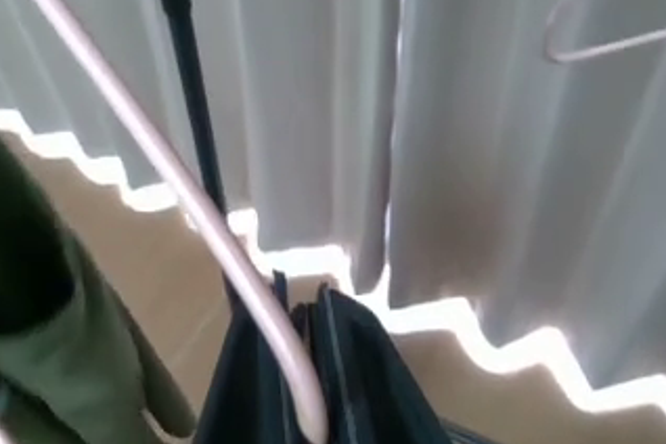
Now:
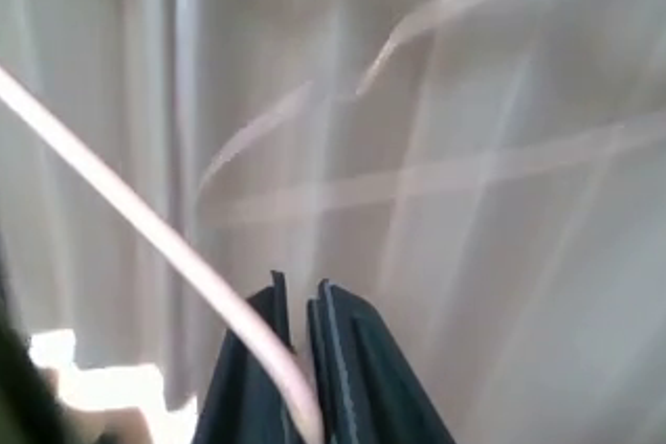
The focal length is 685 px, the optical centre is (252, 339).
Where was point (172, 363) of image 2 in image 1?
[369, 234]
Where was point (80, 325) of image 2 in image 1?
[266, 201]
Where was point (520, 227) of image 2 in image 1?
out of view
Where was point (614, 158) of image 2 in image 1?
out of view
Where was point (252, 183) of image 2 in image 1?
[479, 23]
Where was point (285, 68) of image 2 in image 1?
out of view
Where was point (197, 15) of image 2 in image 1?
out of view
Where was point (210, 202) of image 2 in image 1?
[425, 51]
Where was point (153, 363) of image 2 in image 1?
[345, 238]
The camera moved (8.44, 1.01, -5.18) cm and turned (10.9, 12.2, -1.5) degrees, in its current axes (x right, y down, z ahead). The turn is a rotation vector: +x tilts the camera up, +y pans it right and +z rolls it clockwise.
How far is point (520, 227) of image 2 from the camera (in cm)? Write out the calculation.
Same point in image 1: out of view, so can't triangulate
Depth ~ 77.8 cm
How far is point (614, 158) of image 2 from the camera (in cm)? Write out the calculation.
Same point in image 1: out of view, so can't triangulate
Depth ~ 68.6 cm
